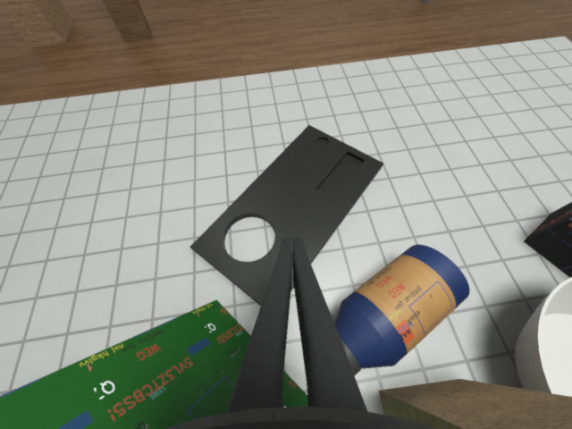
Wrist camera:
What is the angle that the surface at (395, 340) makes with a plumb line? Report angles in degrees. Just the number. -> 62
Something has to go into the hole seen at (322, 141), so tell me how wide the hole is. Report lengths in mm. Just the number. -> 13
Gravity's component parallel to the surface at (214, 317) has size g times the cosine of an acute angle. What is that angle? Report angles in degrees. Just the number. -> 34
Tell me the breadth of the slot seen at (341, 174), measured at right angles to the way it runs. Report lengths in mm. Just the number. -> 21
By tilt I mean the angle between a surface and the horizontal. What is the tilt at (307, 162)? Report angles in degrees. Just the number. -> 0
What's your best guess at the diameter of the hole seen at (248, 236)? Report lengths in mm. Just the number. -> 48
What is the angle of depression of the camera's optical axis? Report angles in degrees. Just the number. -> 62
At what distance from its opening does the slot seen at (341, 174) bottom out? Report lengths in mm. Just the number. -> 5
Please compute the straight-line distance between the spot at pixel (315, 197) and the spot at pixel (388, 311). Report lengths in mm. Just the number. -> 125
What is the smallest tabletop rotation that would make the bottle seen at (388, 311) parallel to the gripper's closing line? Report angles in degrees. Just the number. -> 36
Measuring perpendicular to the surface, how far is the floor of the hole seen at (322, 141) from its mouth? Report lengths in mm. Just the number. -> 3
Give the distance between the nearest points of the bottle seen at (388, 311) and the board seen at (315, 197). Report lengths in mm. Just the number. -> 39
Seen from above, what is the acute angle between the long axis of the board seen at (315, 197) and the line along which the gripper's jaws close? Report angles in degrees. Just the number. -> 53
